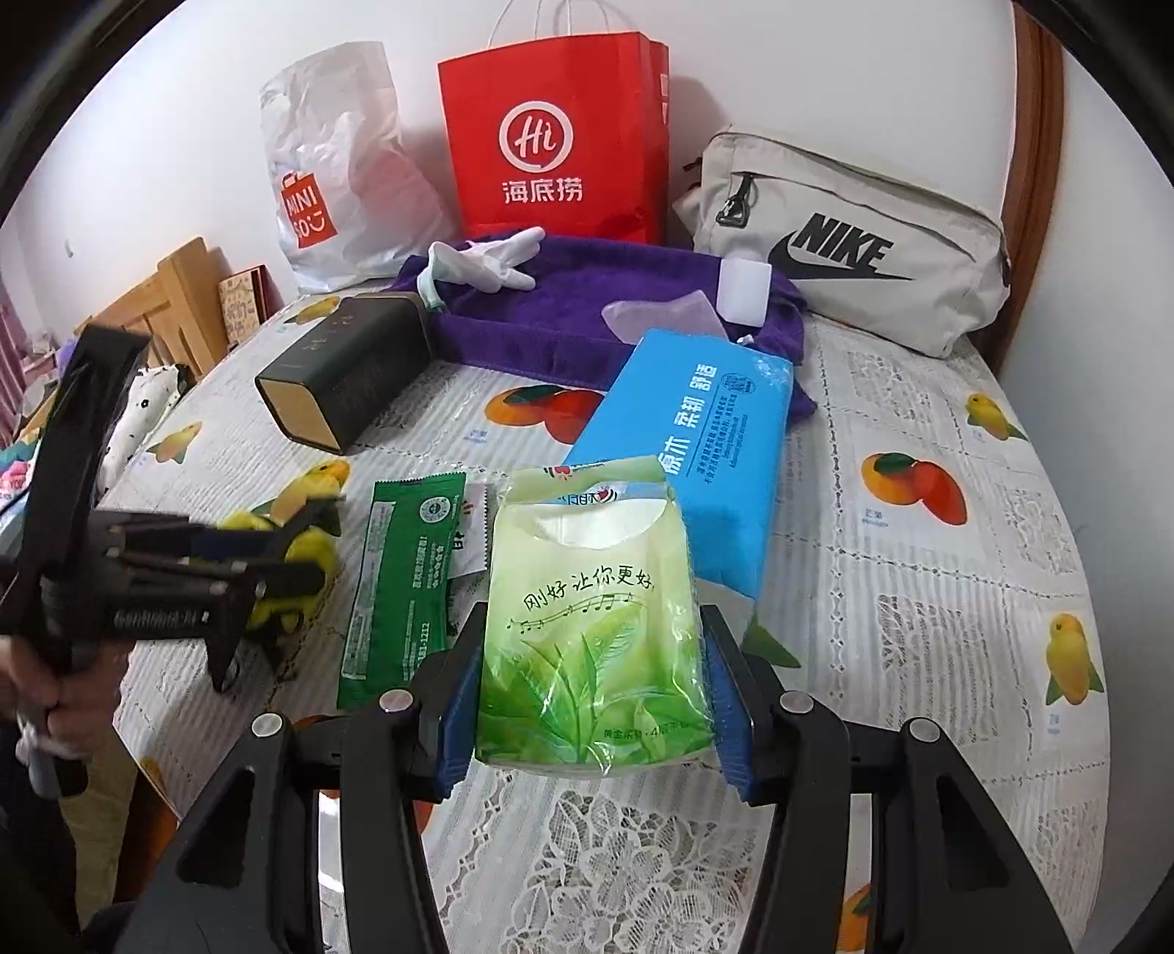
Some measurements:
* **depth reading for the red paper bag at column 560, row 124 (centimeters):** 34.0
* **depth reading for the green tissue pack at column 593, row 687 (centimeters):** 9.1
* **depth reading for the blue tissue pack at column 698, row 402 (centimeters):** 19.8
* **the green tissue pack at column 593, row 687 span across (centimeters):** 4.9
